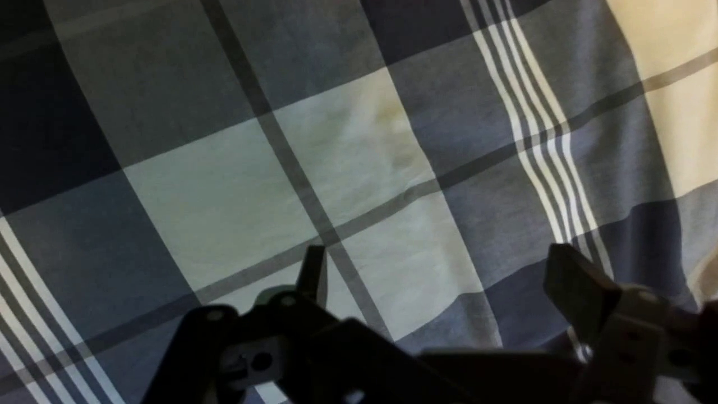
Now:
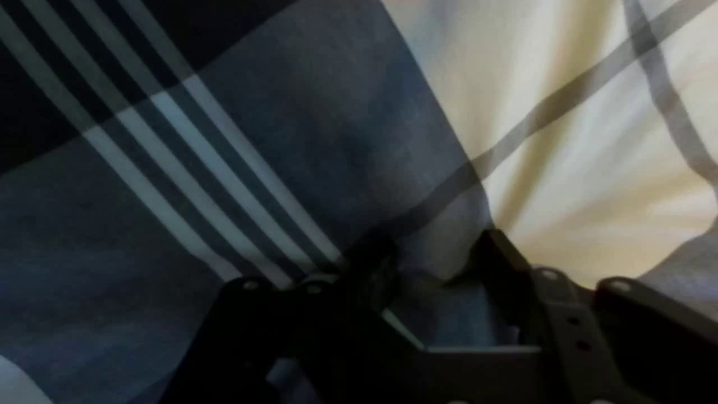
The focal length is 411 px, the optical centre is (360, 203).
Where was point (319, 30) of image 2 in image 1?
[96, 219]
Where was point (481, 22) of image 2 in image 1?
[201, 223]
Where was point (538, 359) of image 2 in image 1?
on the gripper
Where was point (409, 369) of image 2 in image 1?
on the gripper
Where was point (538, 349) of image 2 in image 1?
on the gripper
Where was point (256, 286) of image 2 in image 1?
on the gripper
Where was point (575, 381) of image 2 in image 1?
on the gripper
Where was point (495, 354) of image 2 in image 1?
on the gripper
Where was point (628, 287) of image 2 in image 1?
on the gripper
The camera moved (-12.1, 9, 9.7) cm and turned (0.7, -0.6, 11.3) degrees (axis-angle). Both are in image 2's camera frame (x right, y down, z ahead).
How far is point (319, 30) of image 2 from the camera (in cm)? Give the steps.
Same point in image 1: (96, 219)
Lens distortion: small
Corrected for the turn = (96, 219) rotated by (-0.7, 0.6, -11.3) degrees = (110, 275)
Disparity in y = 275 - 30 = 245 px
Pixels from centre = 275 - 203 = 72 px
Depth = (focal length * move down - pixels from centre * move ahead) / disparity = (411 * 9 - 72 * 9.7) / 245 = (3699 - 698.4) / 245 = 3000.6 / 245 = 12.2 cm
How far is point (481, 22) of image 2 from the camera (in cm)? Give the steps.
Same point in image 1: (201, 223)
Lens distortion: small
Corrected for the turn = (201, 223) rotated by (-0.7, 0.6, -11.3) degrees = (213, 258)
Disparity in x = 213 - 481 = -268 px
Pixels from centre = 213 - 360 = -147 px
Depth = (focal length * move right - pixels from centre * move ahead) / disparity = (411 * (-12.1) - (-147) * 9.7) / (-268) = (-4973.1 - (-1425.9)) / (-268) = -3547.2 / (-268) = 13.2 cm
